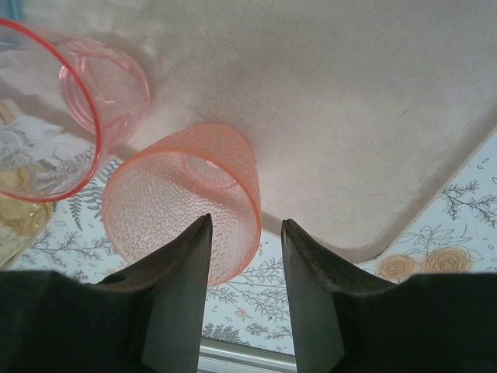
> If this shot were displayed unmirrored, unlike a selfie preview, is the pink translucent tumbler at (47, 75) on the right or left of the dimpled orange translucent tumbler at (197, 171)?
Left
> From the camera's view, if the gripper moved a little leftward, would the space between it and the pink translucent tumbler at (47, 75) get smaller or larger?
Smaller
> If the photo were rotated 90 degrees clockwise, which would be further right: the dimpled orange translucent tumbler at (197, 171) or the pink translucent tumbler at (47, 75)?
The pink translucent tumbler
